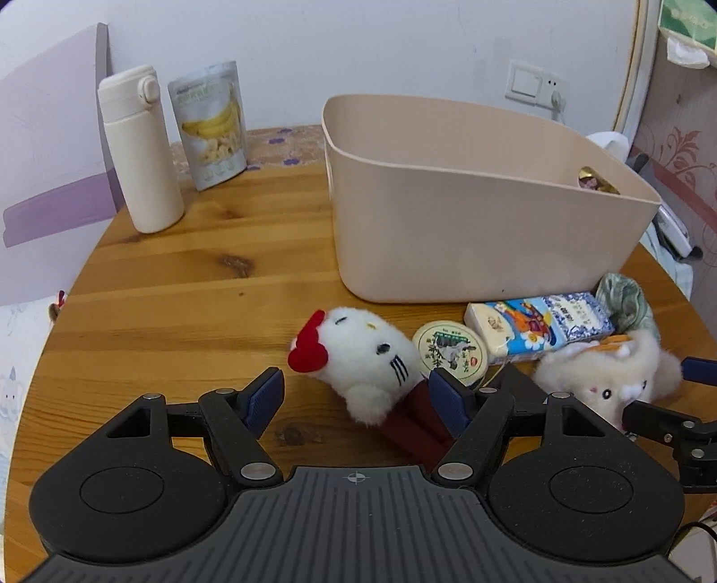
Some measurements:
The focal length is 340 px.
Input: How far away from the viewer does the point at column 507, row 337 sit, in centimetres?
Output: I'd say 20.7 centimetres.
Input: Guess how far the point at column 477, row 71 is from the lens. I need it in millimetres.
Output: Its depth is about 533 millimetres.
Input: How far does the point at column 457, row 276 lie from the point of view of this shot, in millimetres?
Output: The depth is 223 millimetres.
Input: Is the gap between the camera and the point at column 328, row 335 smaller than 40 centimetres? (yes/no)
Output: yes
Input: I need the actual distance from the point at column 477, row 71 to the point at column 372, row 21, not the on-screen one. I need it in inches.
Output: My estimate is 9.2 inches.
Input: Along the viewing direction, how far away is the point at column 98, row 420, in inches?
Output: 6.7 inches from the camera.
